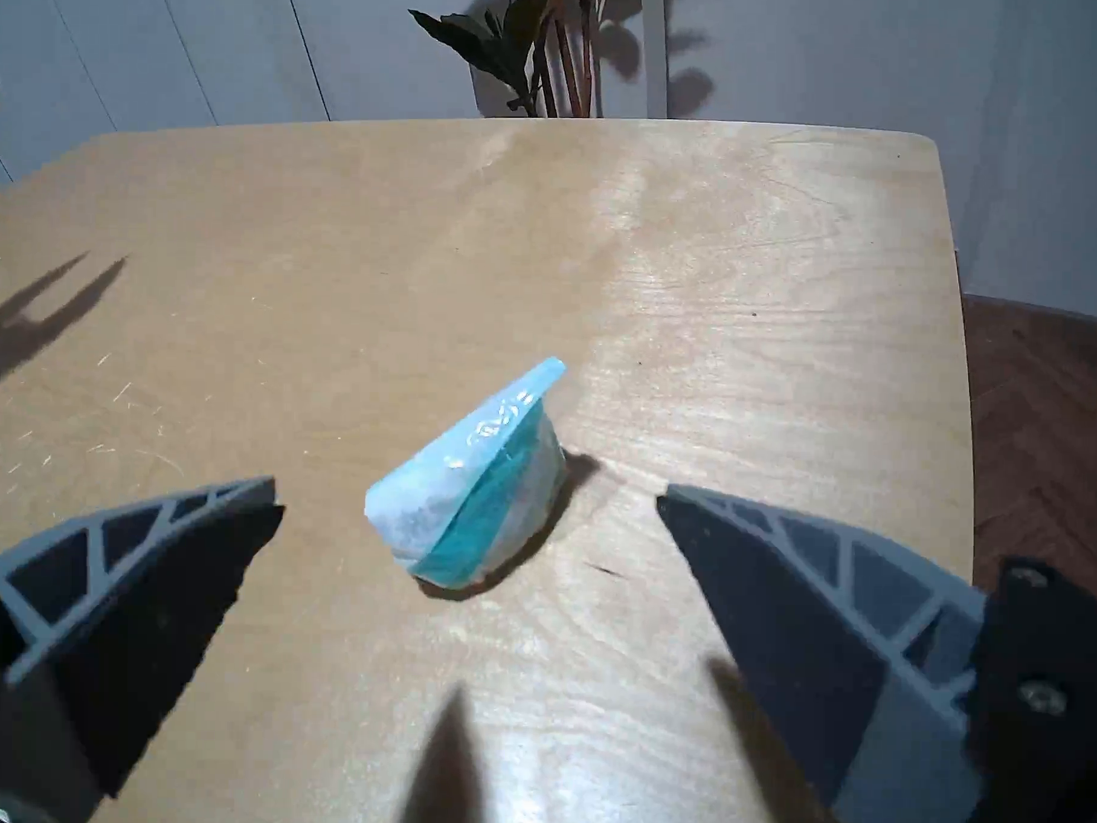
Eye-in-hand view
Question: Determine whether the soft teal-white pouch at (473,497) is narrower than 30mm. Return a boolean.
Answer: False

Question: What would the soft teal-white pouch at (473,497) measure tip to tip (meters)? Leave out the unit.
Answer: 0.07

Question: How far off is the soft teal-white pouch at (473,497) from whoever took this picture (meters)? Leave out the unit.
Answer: 0.19

